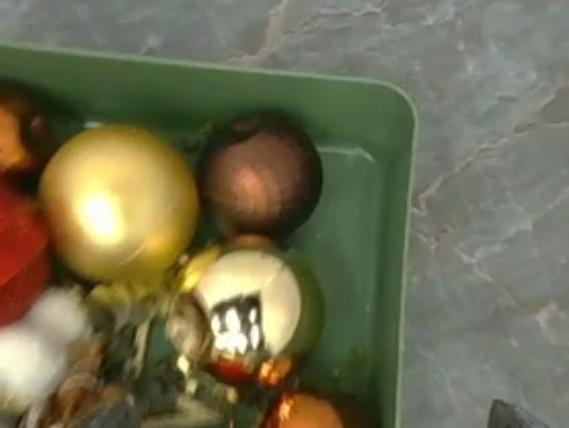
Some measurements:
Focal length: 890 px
Compute the depth of the spot at pixel column 58, row 54 in camera coordinates. Measure in centimetres.

Approximately 32.0 cm.

Looking at this photo, what's the depth of the spot at pixel column 70, row 91 in centimetres?

34.5 cm or so.

I want to know how far the spot at pixel column 307, row 11 is from the camera. Measure in centimetres.

It's about 39.3 cm away.

Looking at this photo, what's the depth of the glossy gold bauble @ column 118, row 202 in centimetres?

That's 31.2 cm.

How far is the spot at pixel column 70, row 332 from where the picture was taken in centimetres?

It's roughly 31.4 cm from the lens.

Tell me the distance from the viewpoint to the spot at pixel column 210, row 307. Measure in centimetres.

Depth: 30.5 cm.

